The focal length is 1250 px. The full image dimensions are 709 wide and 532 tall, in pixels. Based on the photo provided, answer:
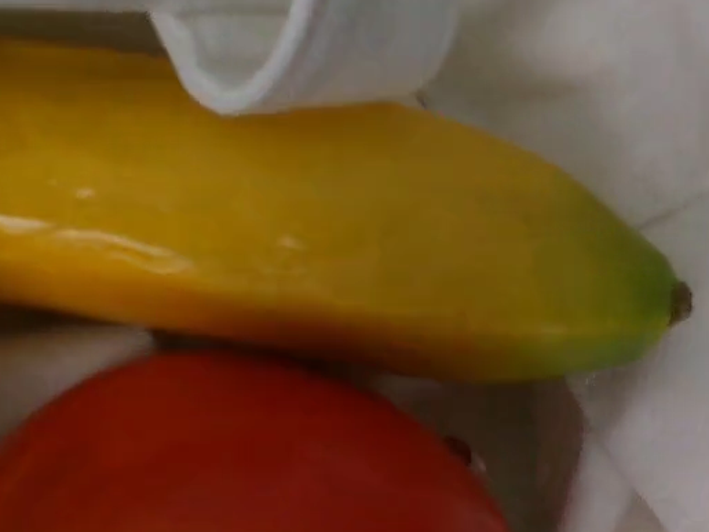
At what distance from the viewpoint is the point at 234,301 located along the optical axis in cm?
15.7

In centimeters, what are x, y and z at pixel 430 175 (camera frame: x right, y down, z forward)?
(1.0, -1.1, 16.2)

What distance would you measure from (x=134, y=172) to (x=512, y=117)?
58 millimetres

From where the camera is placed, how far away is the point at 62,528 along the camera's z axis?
0.437 ft

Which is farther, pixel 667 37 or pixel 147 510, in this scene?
pixel 667 37

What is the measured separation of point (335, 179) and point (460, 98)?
0.032m

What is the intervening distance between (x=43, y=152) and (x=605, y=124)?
80 millimetres

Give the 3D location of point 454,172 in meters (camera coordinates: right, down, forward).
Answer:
(0.013, -0.012, 0.164)

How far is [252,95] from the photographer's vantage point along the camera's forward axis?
0.468 ft

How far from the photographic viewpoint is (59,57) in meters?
0.159

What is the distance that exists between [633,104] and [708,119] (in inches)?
0.41

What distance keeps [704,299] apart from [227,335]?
0.067 m

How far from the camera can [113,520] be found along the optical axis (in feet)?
0.437

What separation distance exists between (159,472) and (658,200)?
8.6cm

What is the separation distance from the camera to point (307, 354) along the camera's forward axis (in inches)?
6.49

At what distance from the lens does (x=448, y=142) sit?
16.5 cm

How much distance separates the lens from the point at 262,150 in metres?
0.157

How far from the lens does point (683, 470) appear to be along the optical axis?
18.1cm

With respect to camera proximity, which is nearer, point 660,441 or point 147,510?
point 147,510

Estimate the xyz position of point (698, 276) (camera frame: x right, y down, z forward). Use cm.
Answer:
(4.8, 0.2, 18.1)

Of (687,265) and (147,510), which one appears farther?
(687,265)
